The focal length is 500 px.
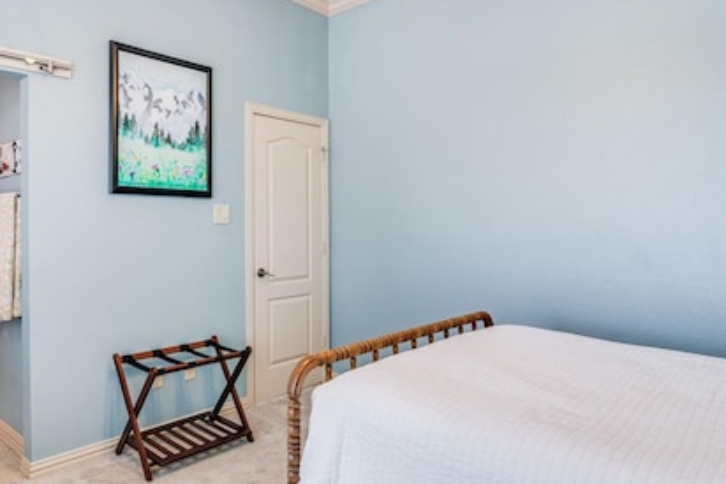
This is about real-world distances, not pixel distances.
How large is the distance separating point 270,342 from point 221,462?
1.05 m

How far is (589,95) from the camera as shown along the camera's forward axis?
2908 mm

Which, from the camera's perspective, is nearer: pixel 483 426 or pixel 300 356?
pixel 483 426

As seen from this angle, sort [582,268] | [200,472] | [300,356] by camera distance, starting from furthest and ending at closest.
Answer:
[300,356]
[582,268]
[200,472]

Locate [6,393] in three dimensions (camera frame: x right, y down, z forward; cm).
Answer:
(-210, 89, 269)

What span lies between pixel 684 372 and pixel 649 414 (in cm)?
57

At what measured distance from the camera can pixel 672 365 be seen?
6.84 ft

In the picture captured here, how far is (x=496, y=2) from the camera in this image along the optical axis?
318 cm

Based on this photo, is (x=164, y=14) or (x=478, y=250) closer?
(x=164, y=14)

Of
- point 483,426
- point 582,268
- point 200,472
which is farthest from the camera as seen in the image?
point 582,268

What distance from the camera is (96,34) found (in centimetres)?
245

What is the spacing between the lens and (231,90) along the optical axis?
3.18 meters

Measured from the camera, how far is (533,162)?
309cm

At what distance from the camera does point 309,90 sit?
12.3ft

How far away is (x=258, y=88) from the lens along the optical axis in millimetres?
3358

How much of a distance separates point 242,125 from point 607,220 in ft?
7.34

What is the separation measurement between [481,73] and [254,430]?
8.61ft

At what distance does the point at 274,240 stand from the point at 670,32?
2.53 meters

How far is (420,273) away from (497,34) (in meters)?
1.60

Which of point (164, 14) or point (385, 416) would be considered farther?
point (164, 14)

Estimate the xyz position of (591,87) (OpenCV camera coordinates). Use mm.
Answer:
(1217, -852, 2902)

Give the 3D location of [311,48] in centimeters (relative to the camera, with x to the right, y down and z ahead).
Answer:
(-42, -149, 377)

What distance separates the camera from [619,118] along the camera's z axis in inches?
111
